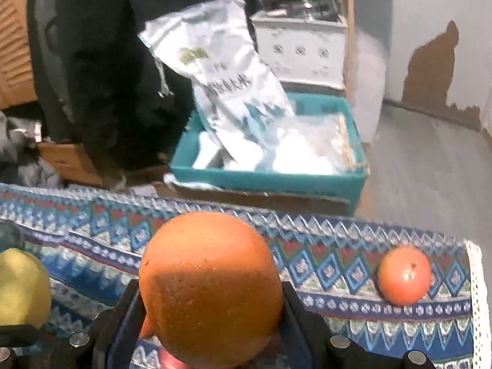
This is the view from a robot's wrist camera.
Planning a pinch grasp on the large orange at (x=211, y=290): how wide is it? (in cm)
Around 5 cm
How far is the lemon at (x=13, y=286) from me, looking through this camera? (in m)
Around 0.15 m
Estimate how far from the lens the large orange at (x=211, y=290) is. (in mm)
Around 85 mm
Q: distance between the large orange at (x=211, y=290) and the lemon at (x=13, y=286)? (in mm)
Around 146 mm
